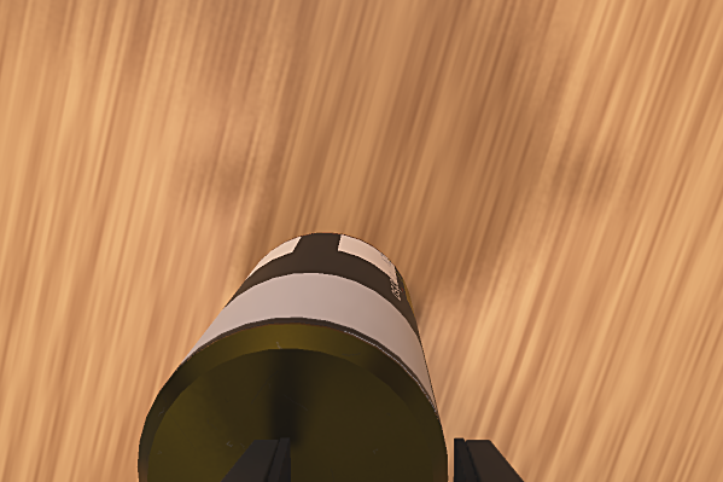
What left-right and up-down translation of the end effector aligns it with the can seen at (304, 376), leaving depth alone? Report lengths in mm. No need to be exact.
left by 15 mm; up by 16 mm
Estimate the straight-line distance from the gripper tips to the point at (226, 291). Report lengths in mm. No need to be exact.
133 mm
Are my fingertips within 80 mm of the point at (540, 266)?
nope
